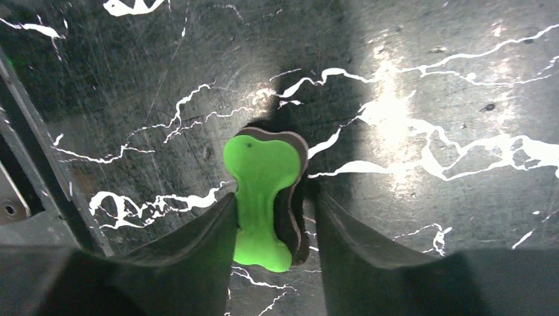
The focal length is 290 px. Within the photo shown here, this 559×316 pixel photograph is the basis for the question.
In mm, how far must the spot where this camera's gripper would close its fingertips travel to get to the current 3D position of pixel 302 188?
20

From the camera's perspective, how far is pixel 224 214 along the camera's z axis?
0.112 m

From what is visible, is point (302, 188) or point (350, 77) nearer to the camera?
point (350, 77)

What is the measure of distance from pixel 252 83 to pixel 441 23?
0.084m

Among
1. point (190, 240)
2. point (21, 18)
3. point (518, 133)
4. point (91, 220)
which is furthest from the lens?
point (91, 220)

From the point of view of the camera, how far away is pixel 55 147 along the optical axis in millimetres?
171

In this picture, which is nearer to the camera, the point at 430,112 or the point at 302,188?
the point at 430,112

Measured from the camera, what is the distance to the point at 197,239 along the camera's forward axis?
0.280 ft

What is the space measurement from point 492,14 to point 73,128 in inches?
8.37

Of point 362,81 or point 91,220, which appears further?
point 91,220

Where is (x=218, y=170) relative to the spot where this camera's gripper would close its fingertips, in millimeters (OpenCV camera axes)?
(-26, -12, 7)

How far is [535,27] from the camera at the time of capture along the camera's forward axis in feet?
0.361

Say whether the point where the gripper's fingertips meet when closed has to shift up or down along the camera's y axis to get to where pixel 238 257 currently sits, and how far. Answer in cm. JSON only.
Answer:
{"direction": "down", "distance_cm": 3.2}

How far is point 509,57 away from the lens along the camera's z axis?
11.5cm

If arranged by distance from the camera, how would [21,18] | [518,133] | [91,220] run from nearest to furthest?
[518,133] < [21,18] < [91,220]

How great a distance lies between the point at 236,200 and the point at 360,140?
0.066m

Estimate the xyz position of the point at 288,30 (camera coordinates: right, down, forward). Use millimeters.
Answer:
(4, -58, 125)

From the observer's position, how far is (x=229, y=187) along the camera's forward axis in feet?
0.521

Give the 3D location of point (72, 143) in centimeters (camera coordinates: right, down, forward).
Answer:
(-12.2, -1.0, 16.7)

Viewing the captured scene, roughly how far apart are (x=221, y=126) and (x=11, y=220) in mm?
172

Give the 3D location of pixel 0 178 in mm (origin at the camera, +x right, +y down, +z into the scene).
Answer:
(-178, 11, 180)

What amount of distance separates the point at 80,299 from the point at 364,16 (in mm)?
129

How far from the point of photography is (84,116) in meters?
0.159

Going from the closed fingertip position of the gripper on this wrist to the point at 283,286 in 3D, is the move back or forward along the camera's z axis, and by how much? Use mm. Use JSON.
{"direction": "forward", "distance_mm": 29}

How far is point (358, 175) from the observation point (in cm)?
14.4

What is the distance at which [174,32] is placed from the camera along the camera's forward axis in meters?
0.134

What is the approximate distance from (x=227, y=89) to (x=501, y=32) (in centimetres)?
11.8
